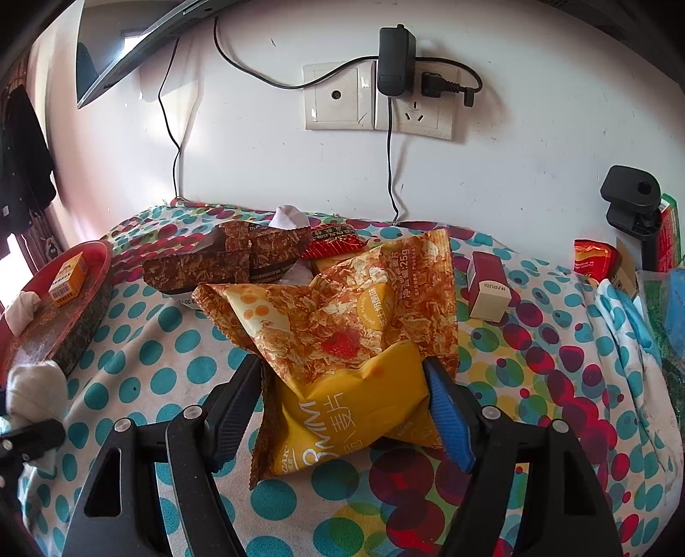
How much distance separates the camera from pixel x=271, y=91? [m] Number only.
0.251
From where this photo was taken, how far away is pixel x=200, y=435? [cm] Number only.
6.3
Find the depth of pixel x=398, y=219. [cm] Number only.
31.4
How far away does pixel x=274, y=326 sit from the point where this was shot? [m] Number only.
0.106
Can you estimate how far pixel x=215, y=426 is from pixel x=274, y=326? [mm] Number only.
49
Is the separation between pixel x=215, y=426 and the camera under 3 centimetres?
No.
